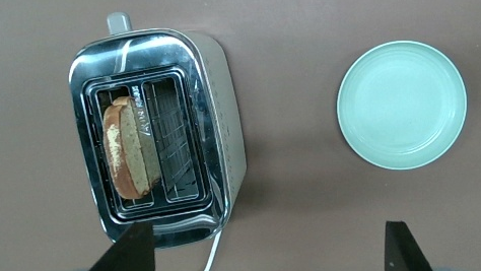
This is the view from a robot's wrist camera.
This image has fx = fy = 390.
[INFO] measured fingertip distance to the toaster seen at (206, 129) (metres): 0.286
